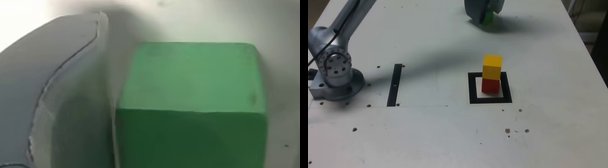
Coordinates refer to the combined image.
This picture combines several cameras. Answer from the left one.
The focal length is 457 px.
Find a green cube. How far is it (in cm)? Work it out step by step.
Position in the image: (190, 118)
Edges: (117, 120), (266, 120)
Span in the image = 266 - 117 = 149 px
Physical span ~ 3.9 cm
Distance = focal length * physical span / span in the image = 457 * 3.9 / 149 = 12.0 cm
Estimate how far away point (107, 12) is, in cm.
15.4
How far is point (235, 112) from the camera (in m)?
0.12
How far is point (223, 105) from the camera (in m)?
0.12
